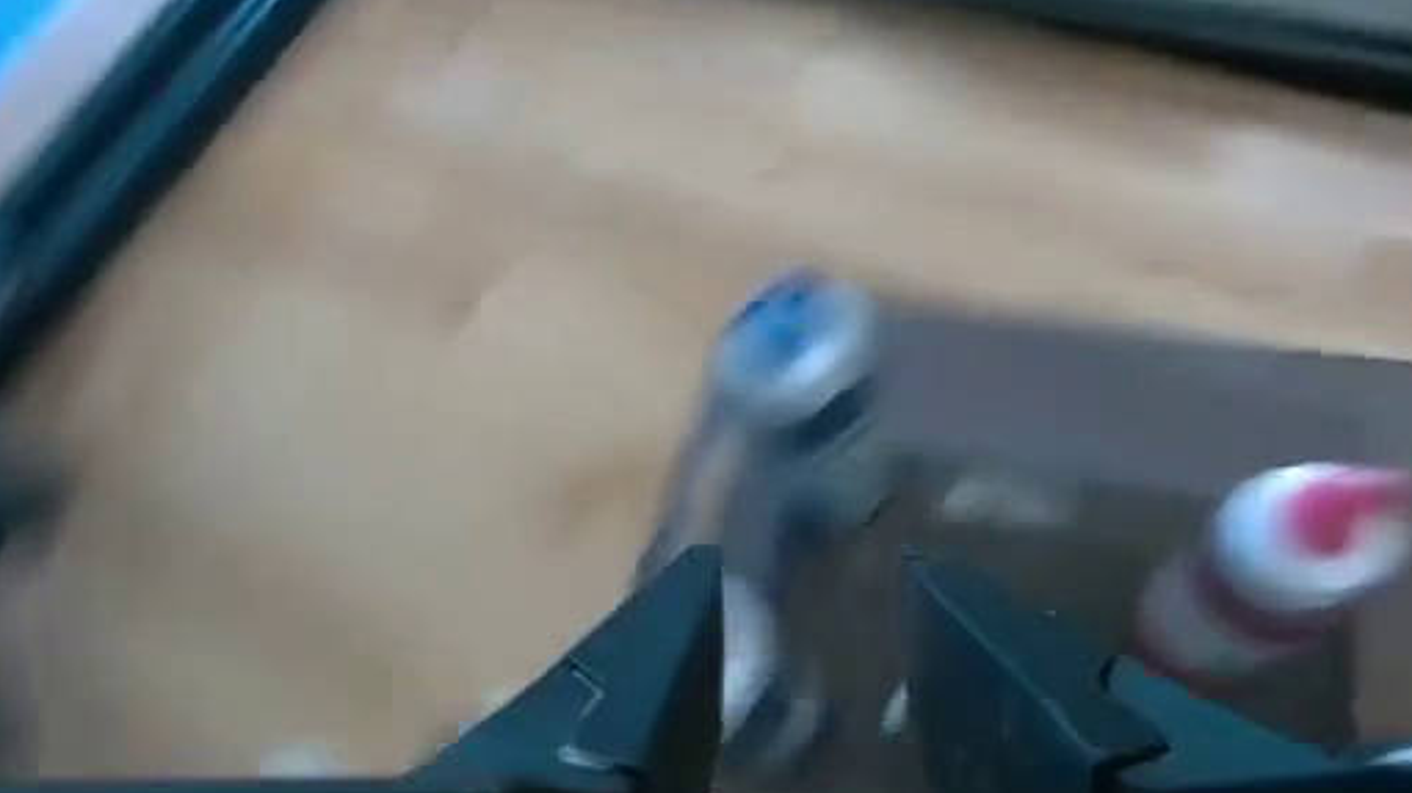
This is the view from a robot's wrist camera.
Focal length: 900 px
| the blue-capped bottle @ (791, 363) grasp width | 4 cm |
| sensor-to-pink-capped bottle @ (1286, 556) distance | 18 cm |
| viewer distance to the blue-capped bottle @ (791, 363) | 23 cm |
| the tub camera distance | 22 cm |
